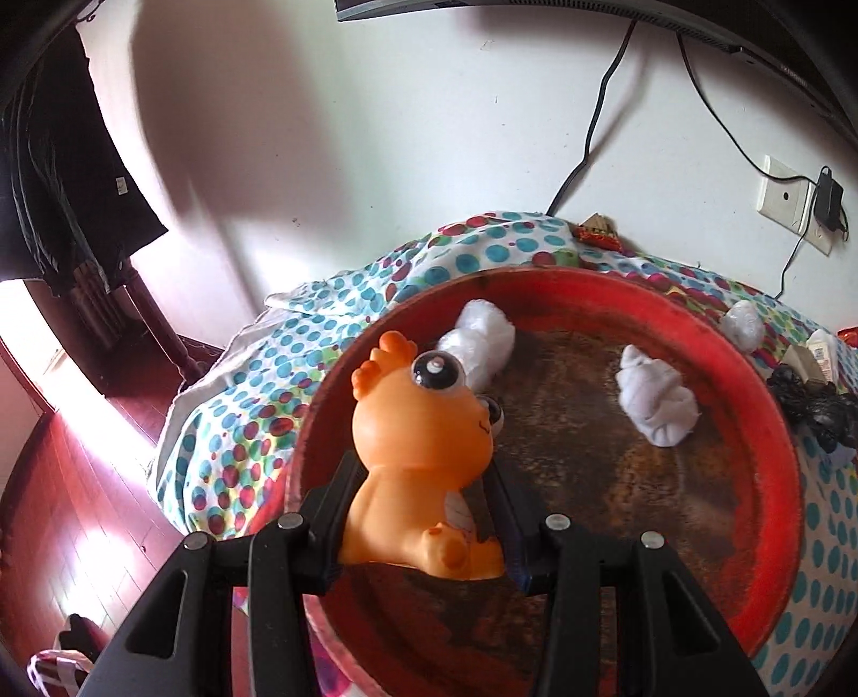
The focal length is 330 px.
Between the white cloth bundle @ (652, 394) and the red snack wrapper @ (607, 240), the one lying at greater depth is the red snack wrapper.
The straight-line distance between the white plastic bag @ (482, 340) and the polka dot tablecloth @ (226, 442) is 12.4 in.
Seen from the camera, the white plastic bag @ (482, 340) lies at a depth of 7.9 in.
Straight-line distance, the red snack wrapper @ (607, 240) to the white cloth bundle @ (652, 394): 10.4 in.
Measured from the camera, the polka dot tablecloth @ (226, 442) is 13.1 in away.
